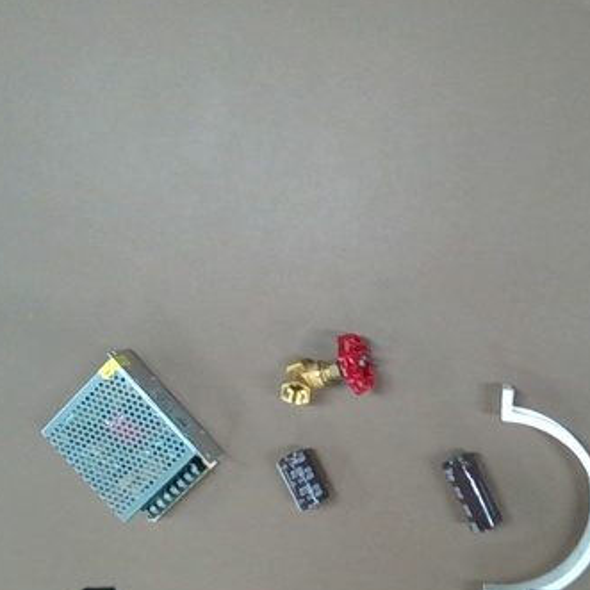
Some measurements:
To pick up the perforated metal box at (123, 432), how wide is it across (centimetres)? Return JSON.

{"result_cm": 13}

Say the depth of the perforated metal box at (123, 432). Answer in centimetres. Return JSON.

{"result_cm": 60}

